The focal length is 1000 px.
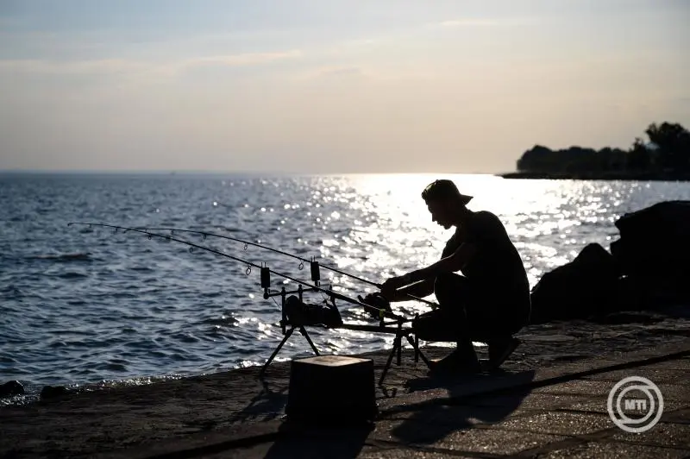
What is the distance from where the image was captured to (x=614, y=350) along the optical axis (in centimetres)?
845

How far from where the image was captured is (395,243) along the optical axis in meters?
37.9

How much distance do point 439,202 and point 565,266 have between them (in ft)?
26.2

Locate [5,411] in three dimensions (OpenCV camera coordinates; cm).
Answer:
(-231, 124, 678)

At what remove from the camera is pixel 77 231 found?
1634 inches

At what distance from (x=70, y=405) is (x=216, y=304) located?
9.86 metres

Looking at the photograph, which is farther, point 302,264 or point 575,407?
point 302,264

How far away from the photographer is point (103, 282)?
2134cm

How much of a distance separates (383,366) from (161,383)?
5.78ft

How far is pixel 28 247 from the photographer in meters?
32.1

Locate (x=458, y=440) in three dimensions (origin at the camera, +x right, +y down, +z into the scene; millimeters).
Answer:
(530, 985, 4652)

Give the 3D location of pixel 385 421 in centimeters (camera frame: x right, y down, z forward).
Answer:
(21, 99, 511)

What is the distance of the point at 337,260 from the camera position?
2869 centimetres

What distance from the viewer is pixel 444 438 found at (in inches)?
185

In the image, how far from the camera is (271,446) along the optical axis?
181 inches

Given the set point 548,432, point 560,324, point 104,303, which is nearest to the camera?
point 548,432

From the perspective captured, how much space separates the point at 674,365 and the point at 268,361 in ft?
9.91

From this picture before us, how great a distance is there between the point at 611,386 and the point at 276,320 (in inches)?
368

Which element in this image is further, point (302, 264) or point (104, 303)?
point (104, 303)

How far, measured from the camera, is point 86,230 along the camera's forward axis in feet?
139

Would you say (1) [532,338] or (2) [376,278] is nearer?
(1) [532,338]

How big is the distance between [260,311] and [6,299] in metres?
5.01

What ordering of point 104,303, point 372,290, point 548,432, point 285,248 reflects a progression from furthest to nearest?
point 285,248
point 372,290
point 104,303
point 548,432
